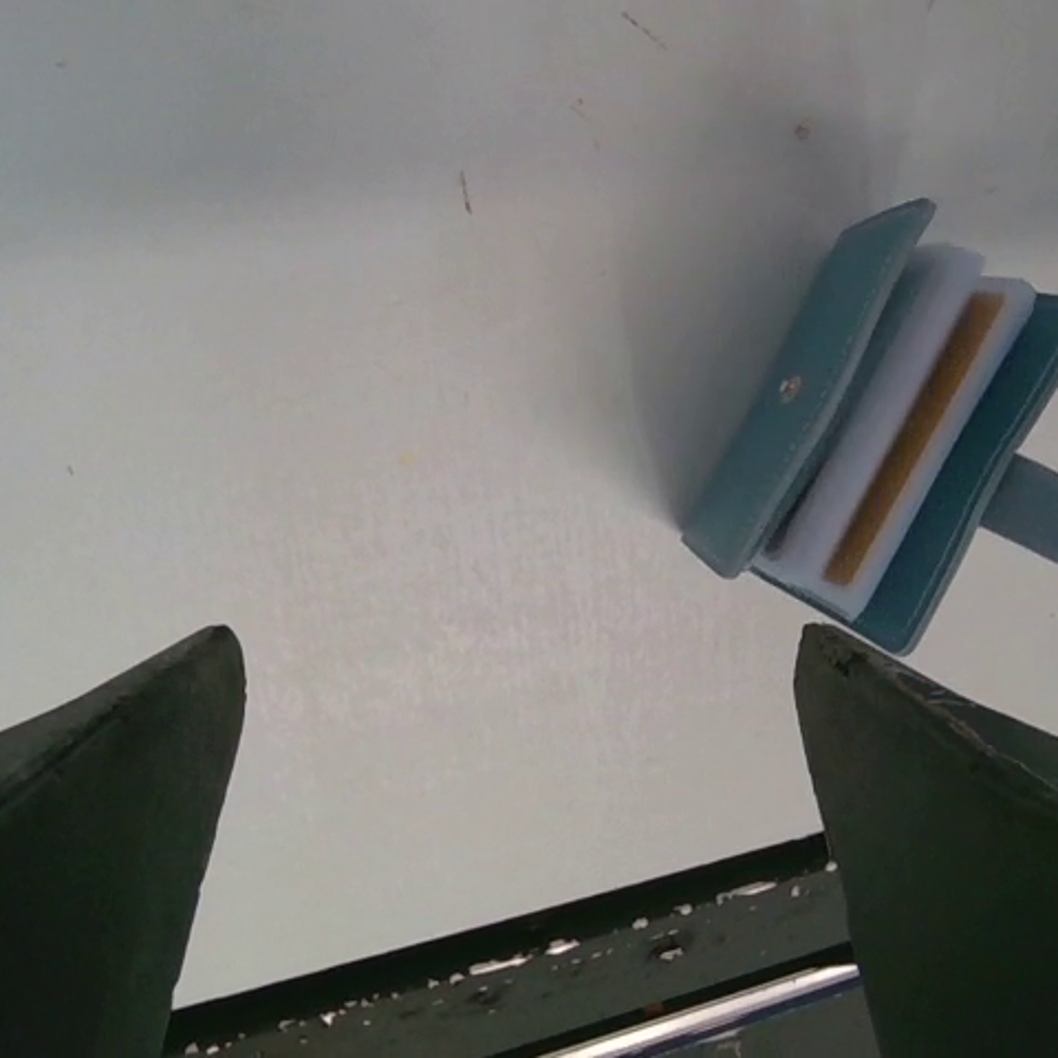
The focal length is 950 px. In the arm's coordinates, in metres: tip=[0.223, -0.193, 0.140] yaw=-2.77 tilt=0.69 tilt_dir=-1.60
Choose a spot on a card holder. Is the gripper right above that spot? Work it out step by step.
Card holder: at (999, 494)
Spot straight below the gripper: (377, 482)
Gap right in the picture ≈ 0.134 m
Gap up in the picture ≈ 0.007 m
Picture right, in the arm's axes = (cos(yaw), sin(yaw)) = (cos(-2.77), sin(-2.77)) = (-0.932, -0.363)
Picture up, in the arm's axes = (-sin(yaw), cos(yaw)) = (0.363, -0.932)
Move = gap right × picture right + gap up × picture up = 0.134 × (-0.932, -0.363) + 0.007 × (0.363, -0.932) = (-0.122, -0.055) m
Target = tip + move = (0.223, -0.193) + (-0.122, -0.055) = (0.101, -0.248) m
Distance to move = √((-0.122)² + (-0.055)²) = 0.134 m
Lined up (within 0.02 m)? 0.134 ≥ 0.02, so no
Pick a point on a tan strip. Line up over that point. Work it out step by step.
Tan strip: at (986, 303)
Spot straight below the gripper: (377, 482)
Gap right in the picture ≈ 0.134 m
Gap up in the picture ≈ 0.051 m
Picture right, in the arm's axes = (cos(yaw), sin(yaw)) = (cos(-2.77), sin(-2.77)) = (-0.932, -0.363)
Picture up, in the arm's axes = (-sin(yaw), cos(yaw)) = (0.363, -0.932)
Move = gap right × picture right + gap up × picture up = 0.134 × (-0.932, -0.363) + 0.051 × (0.363, -0.932) = (-0.106, -0.096) m
Target = tip + move = (0.223, -0.193) + (-0.106, -0.096) = (0.117, -0.289) m
Distance to move = √((-0.106)² + (-0.096)²) = 0.143 m
Lined up already (within 0.02 m)? 0.143 ≥ 0.02, so no
